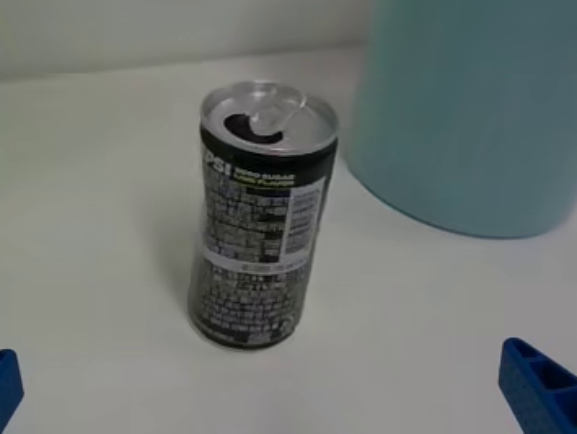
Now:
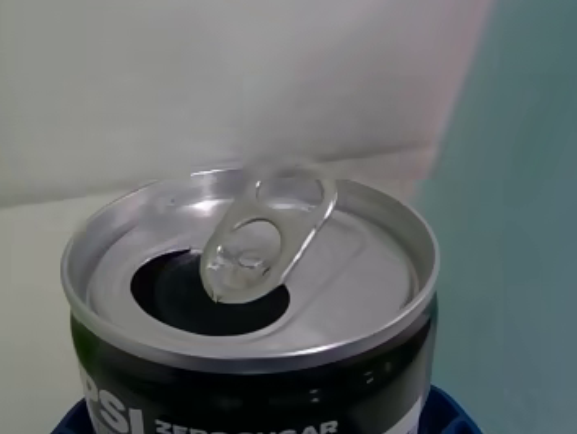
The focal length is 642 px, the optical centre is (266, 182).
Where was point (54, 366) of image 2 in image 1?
[95, 162]
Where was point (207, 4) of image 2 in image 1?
out of view
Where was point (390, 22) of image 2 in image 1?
out of view
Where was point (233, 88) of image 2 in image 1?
out of view
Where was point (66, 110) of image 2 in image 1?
out of view
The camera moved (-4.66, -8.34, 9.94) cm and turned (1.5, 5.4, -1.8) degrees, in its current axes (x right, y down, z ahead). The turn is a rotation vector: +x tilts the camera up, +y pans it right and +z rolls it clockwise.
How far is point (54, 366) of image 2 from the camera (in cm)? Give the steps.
Same point in image 1: (95, 162)
Lens distortion: small
With the camera's turn undone = (95, 162) rotated by (-1.5, -5.4, 1.8) degrees = (29, 172)
Disparity in y = 172 − 366 = -194 px
Pixels from centre = 172 − 182 = -10 px
Depth = (focal length × move down − pixels from centre × move ahead) ÷ disparity = (642 × (-8.34) − (-10) × 9.94) ÷ (-194) = (-5354.28 − (-99.4)) ÷ (-194) = -5254.88 ÷ (-194) = 27.1 cm
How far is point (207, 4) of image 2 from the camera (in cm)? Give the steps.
Same point in image 1: out of view, so can't triangulate
Depth by eye ≈ 35.1 cm
